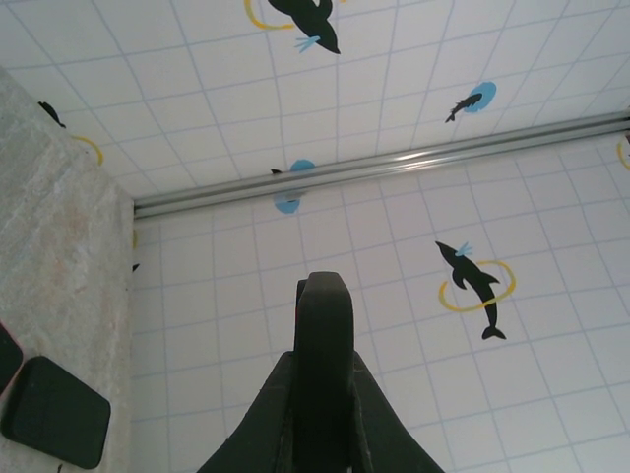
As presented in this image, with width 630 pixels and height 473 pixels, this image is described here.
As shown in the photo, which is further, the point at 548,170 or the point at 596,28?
the point at 548,170

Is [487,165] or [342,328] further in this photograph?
[487,165]

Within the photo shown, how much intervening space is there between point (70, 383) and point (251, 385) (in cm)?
27.2

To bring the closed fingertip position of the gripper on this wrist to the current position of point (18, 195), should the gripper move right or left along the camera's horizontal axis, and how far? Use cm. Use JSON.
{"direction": "left", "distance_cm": 30.6}

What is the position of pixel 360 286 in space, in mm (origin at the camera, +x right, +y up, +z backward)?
(80, -82, -663)

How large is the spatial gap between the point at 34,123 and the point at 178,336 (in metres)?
0.372

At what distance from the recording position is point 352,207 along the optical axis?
72.0 cm

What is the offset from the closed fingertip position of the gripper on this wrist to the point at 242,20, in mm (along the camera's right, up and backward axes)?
(-82, 281, -340)

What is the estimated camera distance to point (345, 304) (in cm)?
7.9

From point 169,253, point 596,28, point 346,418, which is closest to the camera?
point 346,418

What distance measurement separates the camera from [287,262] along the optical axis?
685mm

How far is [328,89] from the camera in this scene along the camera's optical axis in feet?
1.820

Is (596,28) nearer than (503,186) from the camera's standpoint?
Yes

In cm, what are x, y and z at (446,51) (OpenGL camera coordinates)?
(18.3, 25.8, -53.0)

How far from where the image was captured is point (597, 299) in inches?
25.06

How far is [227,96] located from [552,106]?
1.871 feet

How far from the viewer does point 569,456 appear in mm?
554

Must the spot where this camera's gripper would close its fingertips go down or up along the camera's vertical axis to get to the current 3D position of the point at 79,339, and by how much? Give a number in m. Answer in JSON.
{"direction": "down", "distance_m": 0.086}

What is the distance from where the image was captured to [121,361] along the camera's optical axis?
1.759ft

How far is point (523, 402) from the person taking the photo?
583mm

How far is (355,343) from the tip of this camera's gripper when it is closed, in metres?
0.554

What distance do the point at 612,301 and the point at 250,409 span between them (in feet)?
2.513

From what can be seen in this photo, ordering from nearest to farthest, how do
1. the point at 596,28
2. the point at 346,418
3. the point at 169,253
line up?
the point at 346,418 → the point at 596,28 → the point at 169,253

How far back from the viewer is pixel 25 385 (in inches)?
13.55

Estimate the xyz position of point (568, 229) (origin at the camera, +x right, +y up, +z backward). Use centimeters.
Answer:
(45.6, 1.7, -68.5)

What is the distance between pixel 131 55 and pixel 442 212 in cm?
54.6

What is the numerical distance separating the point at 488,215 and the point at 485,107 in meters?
0.188
